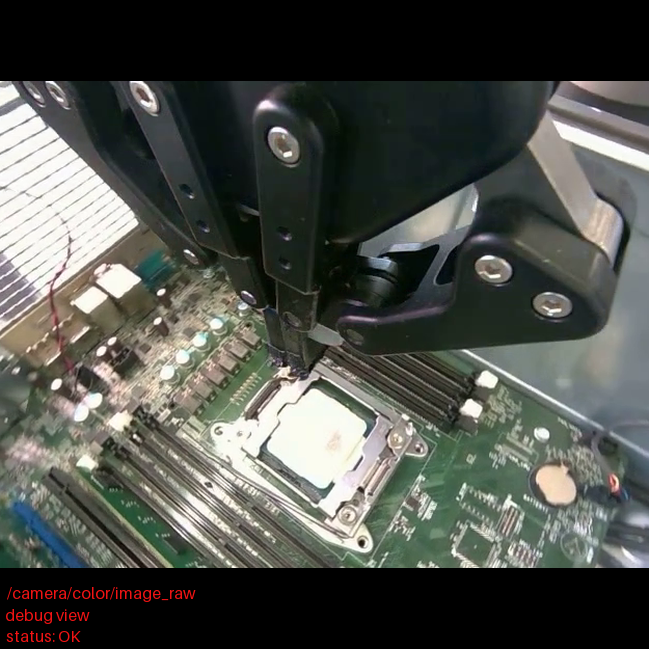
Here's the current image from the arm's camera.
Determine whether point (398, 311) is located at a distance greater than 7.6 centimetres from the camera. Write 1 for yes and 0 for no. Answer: 1
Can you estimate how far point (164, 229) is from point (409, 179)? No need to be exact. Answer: 7 centimetres
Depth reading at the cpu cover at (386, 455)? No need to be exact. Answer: 22 centimetres
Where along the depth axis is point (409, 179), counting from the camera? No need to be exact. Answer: 7 centimetres
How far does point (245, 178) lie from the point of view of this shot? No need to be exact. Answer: 8 centimetres
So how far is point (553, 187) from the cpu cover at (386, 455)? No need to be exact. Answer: 18 centimetres
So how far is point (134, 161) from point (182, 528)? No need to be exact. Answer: 17 centimetres
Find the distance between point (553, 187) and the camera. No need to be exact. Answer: 6 centimetres
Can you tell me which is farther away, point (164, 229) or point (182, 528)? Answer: point (182, 528)
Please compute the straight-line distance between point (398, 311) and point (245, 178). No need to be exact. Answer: 4 centimetres
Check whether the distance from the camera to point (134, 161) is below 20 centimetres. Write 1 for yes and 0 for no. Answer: 1
